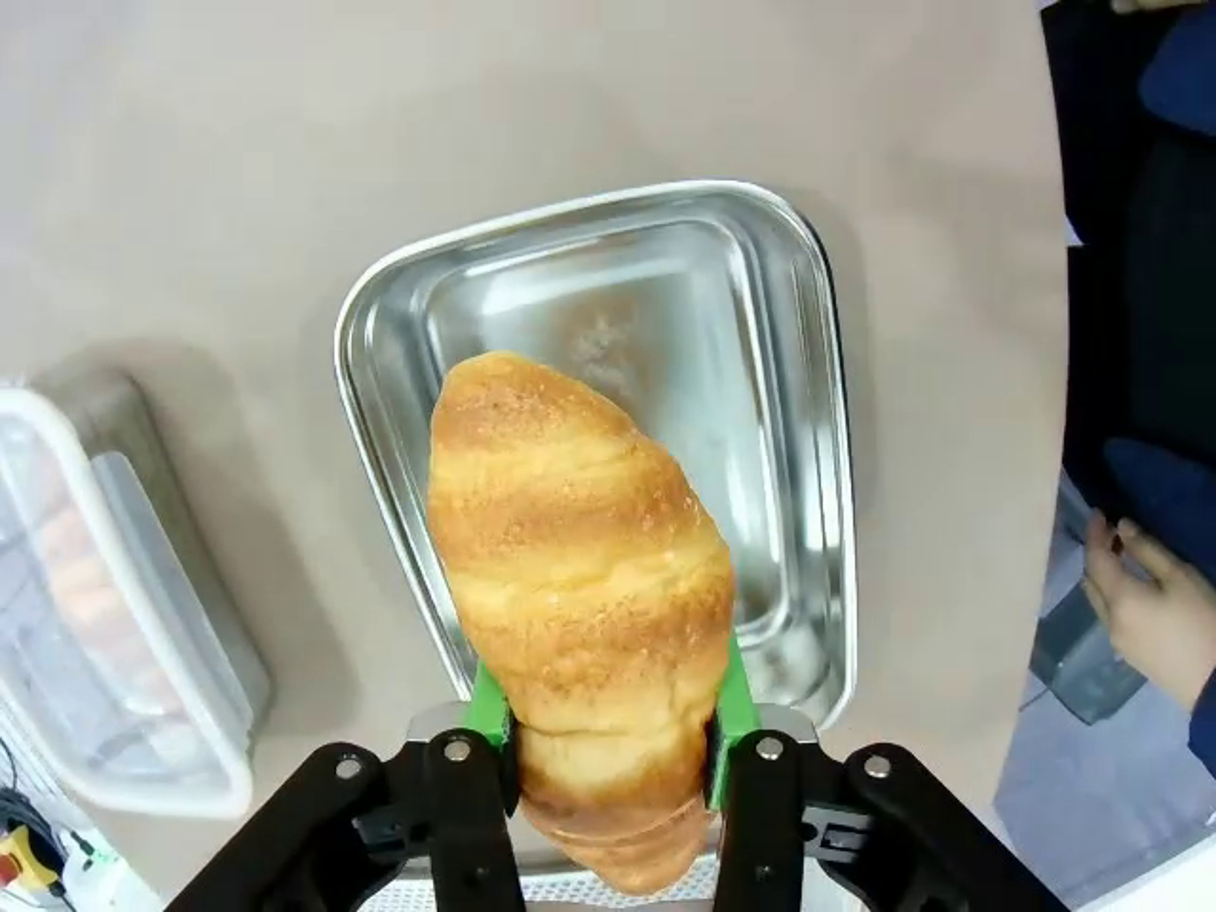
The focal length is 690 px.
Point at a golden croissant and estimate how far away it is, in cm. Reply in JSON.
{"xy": [580, 591], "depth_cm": 10.3}
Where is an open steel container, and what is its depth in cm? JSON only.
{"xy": [741, 363], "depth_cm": 21.9}
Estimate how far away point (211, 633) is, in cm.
22.0
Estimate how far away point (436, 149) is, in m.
0.194
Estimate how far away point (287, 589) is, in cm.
25.8
